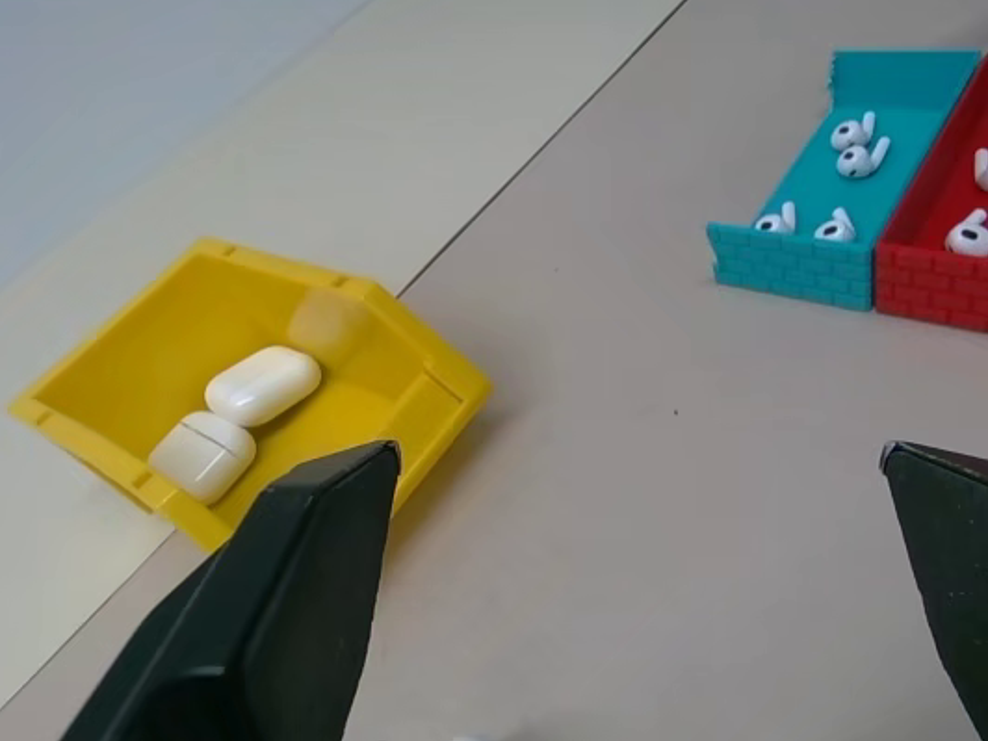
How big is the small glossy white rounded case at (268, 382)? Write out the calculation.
Actual span ≈ 5.0 cm
Edges: (217, 413), (311, 357)
Apparent span = √((311 - 217)² + (413 - 357)²) = 109 px
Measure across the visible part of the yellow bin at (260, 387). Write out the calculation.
Actual span ≈ 11.0 cm
Edges: (161, 512), (349, 277)
Apparent span = √((349 - 161)² + (512 - 277)²) = 301 px
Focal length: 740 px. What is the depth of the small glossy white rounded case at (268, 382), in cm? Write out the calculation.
Depth = focal length · actual span / apparent span = 740 · 5.0 / 109 = 33.9 cm
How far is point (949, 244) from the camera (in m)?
0.290
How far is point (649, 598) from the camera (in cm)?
24.5
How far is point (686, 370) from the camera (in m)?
0.305
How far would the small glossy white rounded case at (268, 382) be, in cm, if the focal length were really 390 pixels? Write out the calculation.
Depth = focal length · actual span / apparent span = 390 · 5.0 / 109 = 17.9 cm
